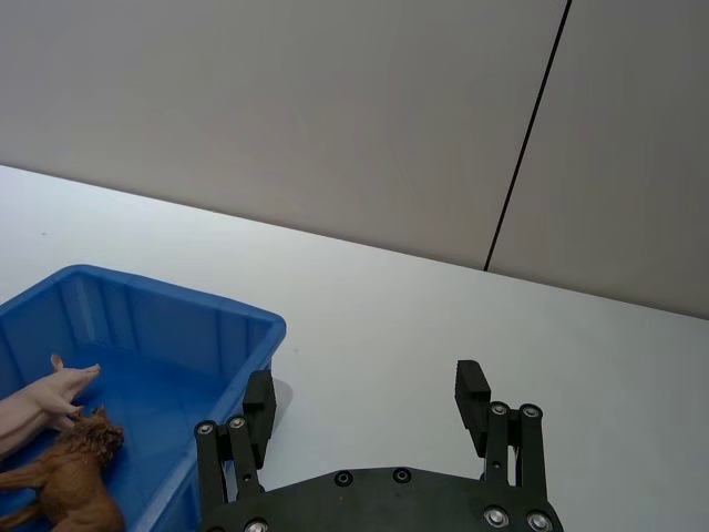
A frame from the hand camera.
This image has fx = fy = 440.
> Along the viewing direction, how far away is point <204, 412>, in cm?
Seen from the camera, point <204, 412> lies at a depth of 31.4 cm.
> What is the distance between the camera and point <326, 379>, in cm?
Along the camera's viewing axis, point <326, 379> is 36.3 cm out.
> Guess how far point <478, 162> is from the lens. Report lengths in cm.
From where the picture was taken, point <478, 162> is about 48.8 cm away.
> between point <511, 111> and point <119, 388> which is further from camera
As for point <511, 111> and point <119, 388>, the farther away is point <511, 111>.
